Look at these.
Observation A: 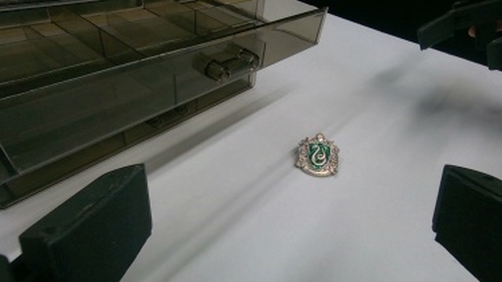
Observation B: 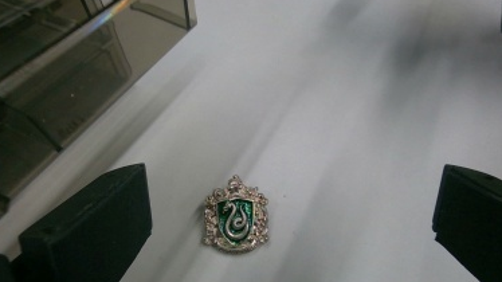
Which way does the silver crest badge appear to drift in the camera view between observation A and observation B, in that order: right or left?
Left
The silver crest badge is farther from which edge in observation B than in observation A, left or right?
Right
